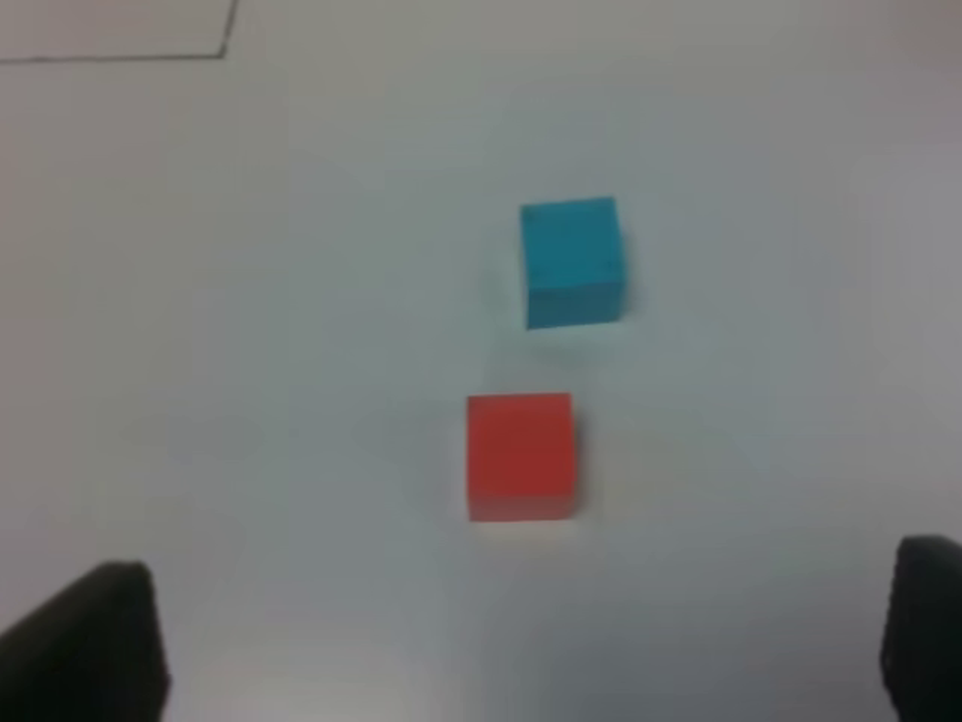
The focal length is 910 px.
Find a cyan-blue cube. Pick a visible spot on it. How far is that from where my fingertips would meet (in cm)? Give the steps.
Where the fingertips would meet: at (503, 590), depth ≈ 12.0 cm
Cyan-blue cube: at (570, 260), depth ≈ 37.0 cm
Forward = object depth - fingertip depth = 37.0 - 12.0 = 25.0 cm
Right of the fingertips ≈ 3.2 cm
Down from the fingertips ≈ -7.1 cm
Straight-line distance = sqrt(forward^2 + right^2 + down^2) = sqrt(25.0^2 + 3.2^2 + (-7.1)^2) = 26.2 cm
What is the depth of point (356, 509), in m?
0.369
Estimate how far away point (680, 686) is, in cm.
34.2
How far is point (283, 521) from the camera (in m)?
0.367
